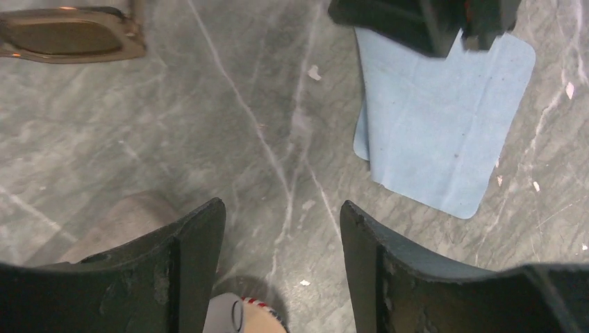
**Relative to the gripper, how far over to the left or right is the light blue cloth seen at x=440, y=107?
(1) 10.8 centimeters left
(2) 10.8 centimeters right**
2

**By how much should the gripper move forward to bring its tips level with the light blue cloth?
(1) 13.9 centimeters
(2) 22.5 centimeters
(3) 5.3 centimeters
(4) 8.6 centimeters**
4

